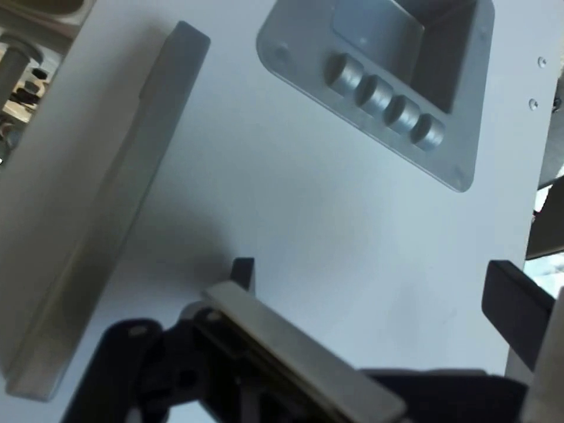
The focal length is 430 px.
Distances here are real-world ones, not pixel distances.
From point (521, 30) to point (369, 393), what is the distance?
11.05 inches

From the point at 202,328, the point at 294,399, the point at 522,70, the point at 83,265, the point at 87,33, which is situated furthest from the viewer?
the point at 522,70

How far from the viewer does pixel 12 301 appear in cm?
13.0

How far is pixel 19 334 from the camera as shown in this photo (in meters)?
0.129

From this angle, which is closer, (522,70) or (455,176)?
(455,176)

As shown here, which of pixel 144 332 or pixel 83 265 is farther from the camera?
pixel 83 265

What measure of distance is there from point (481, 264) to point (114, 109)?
0.651ft

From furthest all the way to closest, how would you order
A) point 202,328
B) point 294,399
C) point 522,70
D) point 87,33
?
point 522,70 → point 87,33 → point 202,328 → point 294,399

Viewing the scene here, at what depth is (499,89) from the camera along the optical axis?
0.256 metres

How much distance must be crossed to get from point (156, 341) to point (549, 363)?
0.084 metres

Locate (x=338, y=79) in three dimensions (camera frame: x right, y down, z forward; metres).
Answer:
(0.025, -0.058, 0.191)

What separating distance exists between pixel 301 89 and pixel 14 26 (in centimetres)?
33.4

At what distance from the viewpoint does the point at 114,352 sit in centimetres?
9.3

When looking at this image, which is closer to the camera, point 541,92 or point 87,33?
point 87,33

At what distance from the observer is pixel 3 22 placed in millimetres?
384

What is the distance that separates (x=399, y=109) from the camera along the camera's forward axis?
201mm

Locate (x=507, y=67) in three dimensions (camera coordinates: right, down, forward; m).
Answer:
(0.138, -0.088, 0.262)

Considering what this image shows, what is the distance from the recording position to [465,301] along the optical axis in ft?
0.740

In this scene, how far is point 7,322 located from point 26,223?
0.098 ft

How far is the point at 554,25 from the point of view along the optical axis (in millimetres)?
291

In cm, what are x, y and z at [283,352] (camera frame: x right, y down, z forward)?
(0.0, 2.9, 8.8)

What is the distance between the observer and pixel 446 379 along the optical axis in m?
0.092

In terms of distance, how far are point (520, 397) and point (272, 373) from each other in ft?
0.164
